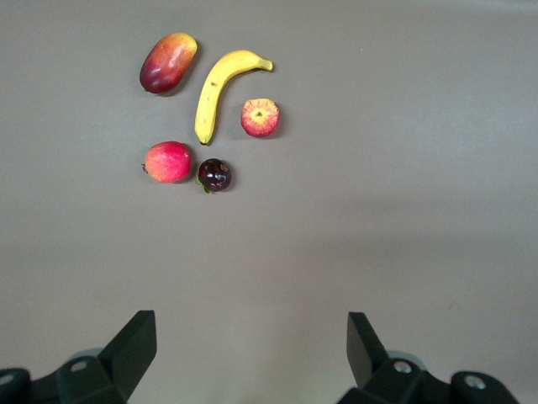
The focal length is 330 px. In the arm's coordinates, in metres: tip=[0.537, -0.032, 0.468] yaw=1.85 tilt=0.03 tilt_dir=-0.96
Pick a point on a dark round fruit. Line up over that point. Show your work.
Dark round fruit: pixel (213, 172)
Spot straight below the gripper: (273, 213)
Offset right in the image ≈ -0.103 m
Offset up in the image ≈ 0.083 m
Image right, in the arm's axes = (cos(yaw), sin(yaw)) = (cos(1.85), sin(1.85)) = (-0.276, 0.961)
Image up, in the arm's axes = (-sin(yaw), cos(yaw)) = (-0.961, -0.276)
Move = offset right × image right + offset up × image up = -0.103 × (-0.276, 0.961) + 0.083 × (-0.961, -0.276) = (-0.051, -0.122) m
Goal = tip + move = (0.537, -0.032) + (-0.051, -0.122) = (0.486, -0.154) m
Length of the move = √((-0.051)² + (-0.122)²) = 0.132 m
Lined up already (within 0.02 m)? 0.132 ≥ 0.02, so no
